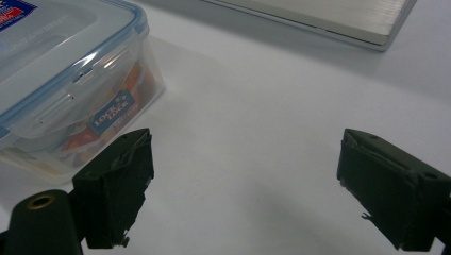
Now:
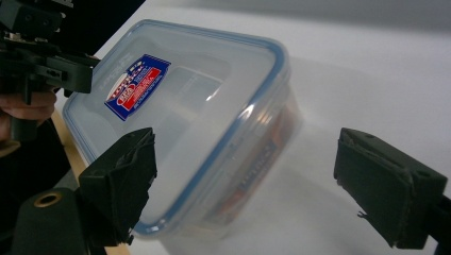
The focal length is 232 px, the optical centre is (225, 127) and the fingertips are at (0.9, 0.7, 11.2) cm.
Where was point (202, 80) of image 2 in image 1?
[67, 24]
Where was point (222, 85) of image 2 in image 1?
[82, 31]
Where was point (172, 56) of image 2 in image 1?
[41, 3]
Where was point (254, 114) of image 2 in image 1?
[102, 54]
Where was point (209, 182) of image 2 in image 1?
[47, 99]
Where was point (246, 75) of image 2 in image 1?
[105, 26]
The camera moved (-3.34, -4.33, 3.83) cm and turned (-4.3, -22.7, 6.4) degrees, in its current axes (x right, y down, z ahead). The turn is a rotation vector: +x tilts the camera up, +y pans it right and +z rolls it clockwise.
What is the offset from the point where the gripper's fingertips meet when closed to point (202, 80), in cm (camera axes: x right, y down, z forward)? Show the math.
Match in image 1: (67, 24)
Lens distortion: small
Without the rotation = (67, 24) rotated by (4.3, 22.7, -6.4) degrees = (165, 33)
Parallax in y = 33 − 80 = -47 px
Pixels from centre = 33 − 127 = -94 px
Depth = (focal length × move down − pixels from centre × move ahead) ÷ parallax = (232 × (-4.33) − (-94) × 3.83) ÷ (-47) = (-1004.56 − (-360.02)) ÷ (-47) = -644.54 ÷ (-47) = 13.7 cm
Right of the camera = (x − centre x) × depth ÷ focal length = (202 − 225) × 13.7 ÷ 232 = -1.4 cm
Down from the camera = (y − centre y) × depth ÷ focal length = (80 − 127) × 13.7 ÷ 232 = -2.8 cm
From the fingertips = (right, down, depth) − fingertips = (-1.4, -2.8, 13.7) − (0.9, 0.7, 11.2) = (-2.3, -3.5, 2.5) cm
Is that point where the fingertips would close? no
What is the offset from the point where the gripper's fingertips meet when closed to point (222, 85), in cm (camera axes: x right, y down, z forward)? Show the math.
Match in image 1: (82, 31)
Lens distortion: small
Without the rotation = (82, 31) rotated by (4.3, 22.7, -6.4) degrees = (177, 36)
Parallax in y = 36 − 85 = -49 px
Pixels from centre = 36 − 127 = -91 px
Depth = (focal length × move down − pixels from centre × move ahead) ÷ parallax = (232 × (-4.33) − (-91) × 3.83) ÷ (-49) = (-1004.56 − (-348.53)) ÷ (-49) = -656.03 ÷ (-49) = 13.4 cm
Right of the camera = (x − centre x) × depth ÷ focal length = (222 − 225) × 13.4 ÷ 232 = -0.2 cm
Down from the camera = (y − centre y) × depth ÷ focal length = (85 − 127) × 13.4 ÷ 232 = -2.4 cm
From the fingertips = (right, down, depth) − fingertips = (-0.2, -2.4, 13.4) − (0.9, 0.7, 11.2) = (-1.1, -3.1, 2.2) cm
Is that point where the fingertips would close? no
